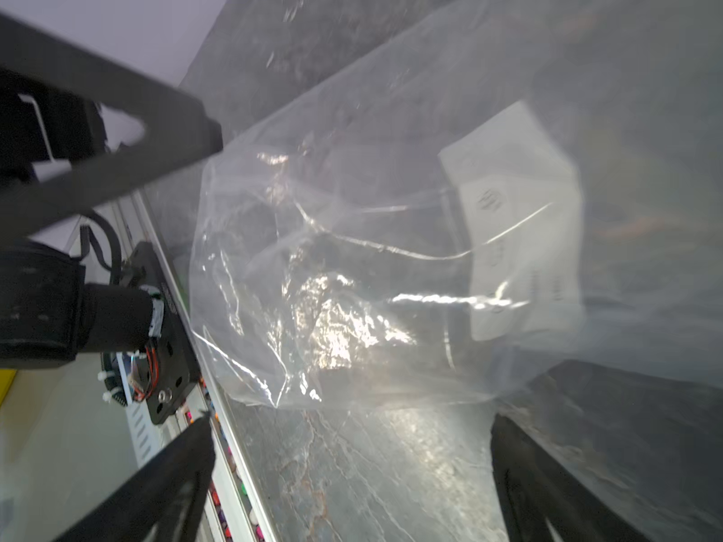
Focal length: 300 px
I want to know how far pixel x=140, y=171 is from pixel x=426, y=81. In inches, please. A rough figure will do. 8
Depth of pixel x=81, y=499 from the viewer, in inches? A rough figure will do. 13
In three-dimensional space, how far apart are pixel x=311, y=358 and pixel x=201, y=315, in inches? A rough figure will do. 6
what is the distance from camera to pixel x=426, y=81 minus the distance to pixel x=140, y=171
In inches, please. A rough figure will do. 5
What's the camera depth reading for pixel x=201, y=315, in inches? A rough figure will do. 12
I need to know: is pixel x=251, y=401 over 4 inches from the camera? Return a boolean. true
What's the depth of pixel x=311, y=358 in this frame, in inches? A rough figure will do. 9
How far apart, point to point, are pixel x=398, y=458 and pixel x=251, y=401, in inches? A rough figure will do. 5
